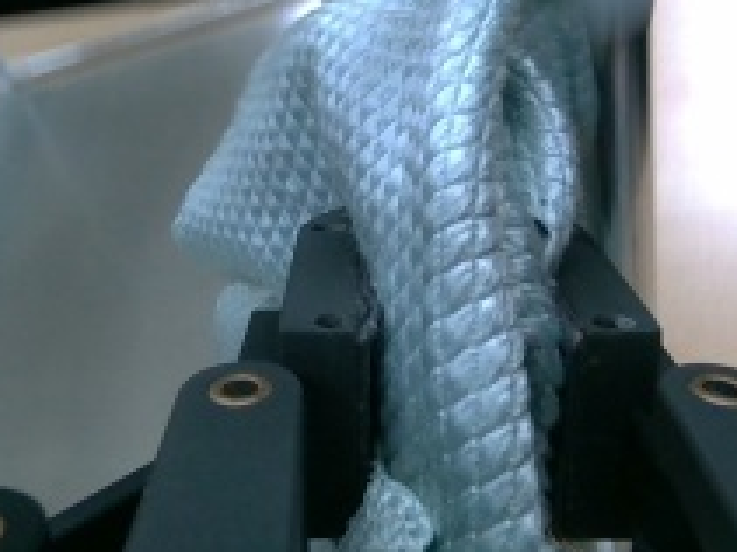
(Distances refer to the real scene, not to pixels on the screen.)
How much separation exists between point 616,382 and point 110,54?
55.7 centimetres

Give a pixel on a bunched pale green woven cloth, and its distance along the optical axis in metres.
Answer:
[441, 127], 0.081 metres

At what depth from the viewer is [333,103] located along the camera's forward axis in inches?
3.61

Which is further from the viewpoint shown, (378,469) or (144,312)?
(144,312)

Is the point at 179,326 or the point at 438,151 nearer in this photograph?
the point at 438,151

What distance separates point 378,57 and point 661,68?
0.324m

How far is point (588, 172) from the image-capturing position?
100 mm

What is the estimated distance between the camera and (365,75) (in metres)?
0.090

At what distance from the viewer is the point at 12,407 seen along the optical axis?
12.12 inches

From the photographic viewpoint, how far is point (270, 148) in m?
0.104

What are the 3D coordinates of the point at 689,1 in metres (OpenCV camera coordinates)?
(0.179, -0.153, 0.411)

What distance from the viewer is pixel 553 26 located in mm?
94

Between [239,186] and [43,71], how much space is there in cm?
52.4

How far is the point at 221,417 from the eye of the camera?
6.7cm

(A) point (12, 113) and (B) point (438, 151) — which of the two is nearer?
(B) point (438, 151)

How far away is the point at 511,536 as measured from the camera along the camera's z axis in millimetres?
71

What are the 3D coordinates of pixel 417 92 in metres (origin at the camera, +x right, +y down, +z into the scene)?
(0.006, -0.021, 0.084)
